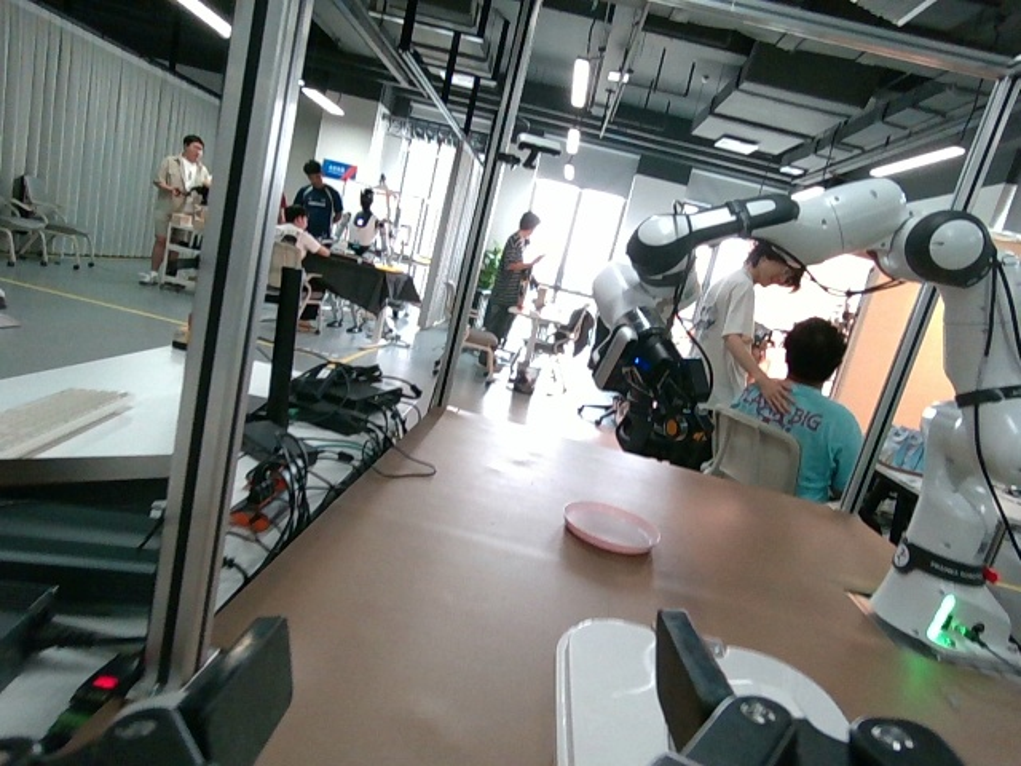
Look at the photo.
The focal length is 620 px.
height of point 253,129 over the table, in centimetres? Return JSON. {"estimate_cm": 48.1}
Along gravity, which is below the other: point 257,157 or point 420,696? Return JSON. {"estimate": "point 420,696"}
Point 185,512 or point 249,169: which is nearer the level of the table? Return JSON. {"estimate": "point 185,512"}
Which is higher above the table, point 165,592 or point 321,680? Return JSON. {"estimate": "point 165,592"}
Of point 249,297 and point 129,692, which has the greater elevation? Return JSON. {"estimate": "point 249,297"}
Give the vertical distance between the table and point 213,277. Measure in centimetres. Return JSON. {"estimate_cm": 37.2}
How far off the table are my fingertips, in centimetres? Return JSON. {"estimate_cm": 34.0}
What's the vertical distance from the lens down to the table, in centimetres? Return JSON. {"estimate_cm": 43.3}
